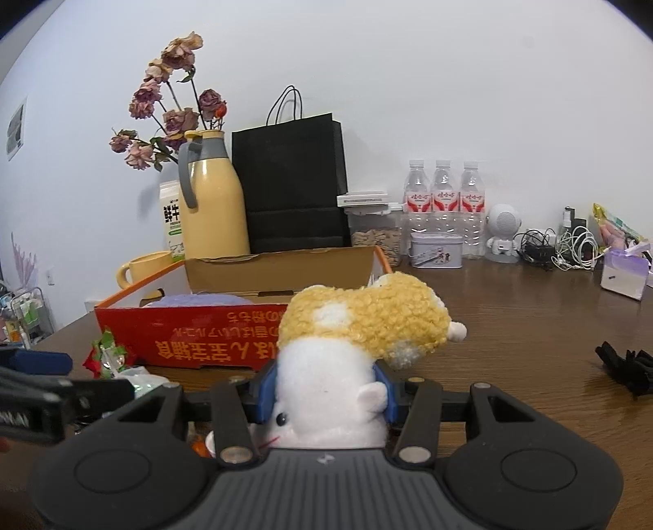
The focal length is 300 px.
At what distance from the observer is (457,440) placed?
6.84 inches

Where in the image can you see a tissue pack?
(625,277)

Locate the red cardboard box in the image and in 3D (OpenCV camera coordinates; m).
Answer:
[184, 338], at (-0.137, 0.043, 0.268)

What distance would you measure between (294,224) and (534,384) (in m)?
0.549

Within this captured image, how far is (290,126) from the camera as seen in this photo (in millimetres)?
580

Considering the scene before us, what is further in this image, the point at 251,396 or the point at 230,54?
the point at 230,54

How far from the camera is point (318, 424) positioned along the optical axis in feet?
0.319

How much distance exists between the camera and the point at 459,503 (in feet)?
0.133

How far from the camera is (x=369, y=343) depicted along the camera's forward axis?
0.140 m

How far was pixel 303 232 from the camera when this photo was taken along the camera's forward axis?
642mm

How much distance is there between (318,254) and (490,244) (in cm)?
43.4

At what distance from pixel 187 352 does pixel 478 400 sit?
270 millimetres

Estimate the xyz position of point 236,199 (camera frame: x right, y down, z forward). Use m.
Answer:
(-0.179, -0.187, 0.562)

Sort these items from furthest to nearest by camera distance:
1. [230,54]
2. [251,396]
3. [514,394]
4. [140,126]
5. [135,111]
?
[140,126]
[230,54]
[135,111]
[514,394]
[251,396]

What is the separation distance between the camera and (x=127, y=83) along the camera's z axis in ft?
2.311

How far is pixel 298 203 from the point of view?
62.8 cm

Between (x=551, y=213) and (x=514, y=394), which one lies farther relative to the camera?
(x=551, y=213)

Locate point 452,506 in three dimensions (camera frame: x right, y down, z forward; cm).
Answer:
(2.2, 3.7, 4.0)

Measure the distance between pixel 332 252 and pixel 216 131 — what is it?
35.0 cm
